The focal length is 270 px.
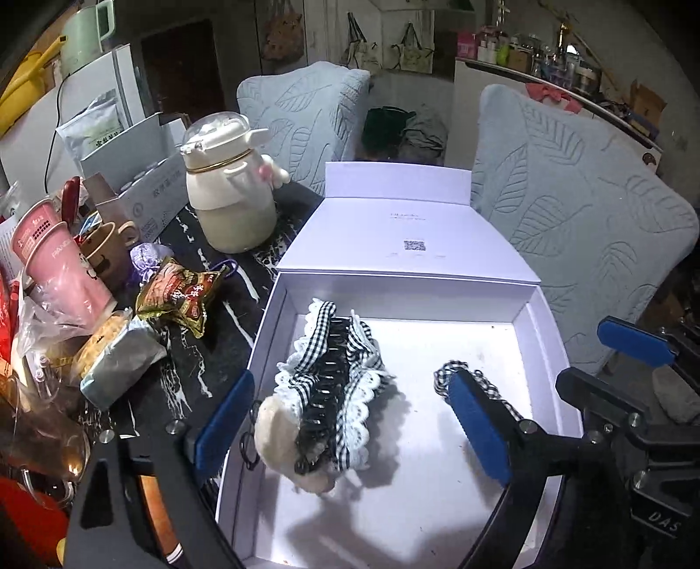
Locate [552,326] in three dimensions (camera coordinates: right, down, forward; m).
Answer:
(0.160, 0.024, 0.166)

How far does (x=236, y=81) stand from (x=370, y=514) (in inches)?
143.35

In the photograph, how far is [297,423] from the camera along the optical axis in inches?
5.08

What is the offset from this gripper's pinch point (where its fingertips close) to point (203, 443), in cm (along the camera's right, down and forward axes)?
(-4.3, 0.9, -6.8)

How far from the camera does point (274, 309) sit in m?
0.196

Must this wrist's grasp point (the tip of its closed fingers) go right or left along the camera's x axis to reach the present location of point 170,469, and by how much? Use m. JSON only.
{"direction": "left", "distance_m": 0.047}

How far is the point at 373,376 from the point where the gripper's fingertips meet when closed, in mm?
27

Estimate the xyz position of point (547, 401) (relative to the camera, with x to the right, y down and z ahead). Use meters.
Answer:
(0.155, 0.082, 0.156)

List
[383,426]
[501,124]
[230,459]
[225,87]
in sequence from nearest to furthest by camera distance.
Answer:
1. [230,459]
2. [383,426]
3. [501,124]
4. [225,87]

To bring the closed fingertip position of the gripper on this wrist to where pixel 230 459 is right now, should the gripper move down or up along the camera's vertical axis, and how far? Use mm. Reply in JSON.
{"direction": "down", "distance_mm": 55}

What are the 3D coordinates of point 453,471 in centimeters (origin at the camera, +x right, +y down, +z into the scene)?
(7.5, 12.7, 15.3)

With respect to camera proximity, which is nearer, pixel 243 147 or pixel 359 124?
pixel 243 147

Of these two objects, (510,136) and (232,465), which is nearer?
(232,465)

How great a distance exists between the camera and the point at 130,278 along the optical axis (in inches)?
11.64

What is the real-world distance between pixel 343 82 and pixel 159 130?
37.1 cm

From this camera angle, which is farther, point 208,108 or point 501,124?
point 208,108

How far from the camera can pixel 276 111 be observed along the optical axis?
0.466 meters

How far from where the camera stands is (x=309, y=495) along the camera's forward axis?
0.483 feet

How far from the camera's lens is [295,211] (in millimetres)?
372

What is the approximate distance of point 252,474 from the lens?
138mm

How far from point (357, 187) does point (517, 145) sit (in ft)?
0.916

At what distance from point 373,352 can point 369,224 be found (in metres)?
0.160

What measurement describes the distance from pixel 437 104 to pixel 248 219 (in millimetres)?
1940

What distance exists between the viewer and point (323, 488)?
13.2cm

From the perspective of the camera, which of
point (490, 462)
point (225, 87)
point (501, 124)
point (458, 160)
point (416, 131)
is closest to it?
point (490, 462)

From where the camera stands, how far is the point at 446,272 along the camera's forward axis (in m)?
0.199

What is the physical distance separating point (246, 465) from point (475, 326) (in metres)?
0.220
